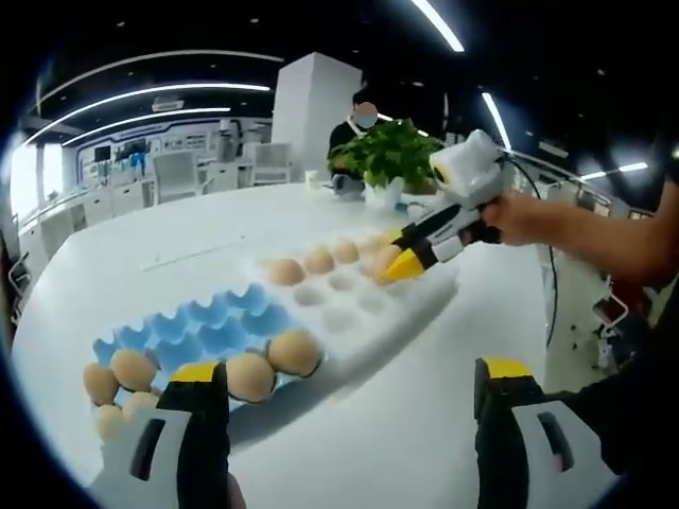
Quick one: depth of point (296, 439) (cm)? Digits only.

13

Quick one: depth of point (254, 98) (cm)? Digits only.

430

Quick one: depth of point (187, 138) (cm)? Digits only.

413

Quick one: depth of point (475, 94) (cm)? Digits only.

297

